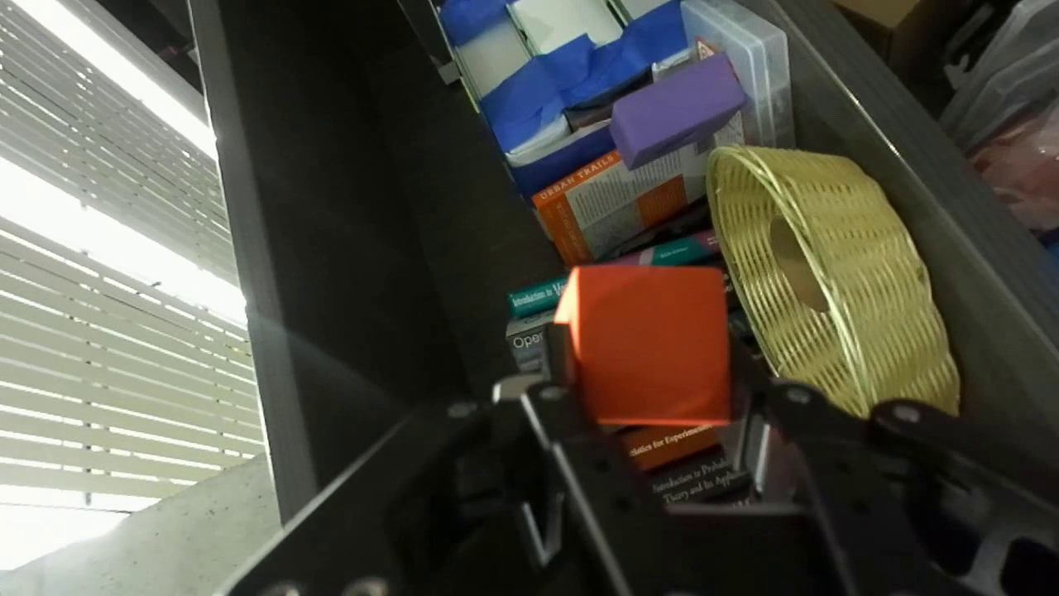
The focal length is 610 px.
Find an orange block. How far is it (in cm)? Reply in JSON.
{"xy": [650, 334], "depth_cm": 14.8}
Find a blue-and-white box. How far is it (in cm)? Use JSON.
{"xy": [551, 82], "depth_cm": 47.4}
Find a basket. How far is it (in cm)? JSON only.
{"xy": [882, 274], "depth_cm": 30.9}
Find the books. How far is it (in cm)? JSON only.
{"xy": [692, 480], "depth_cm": 44.4}
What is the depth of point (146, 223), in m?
4.379
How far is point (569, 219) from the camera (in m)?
0.522
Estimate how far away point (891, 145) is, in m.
0.306
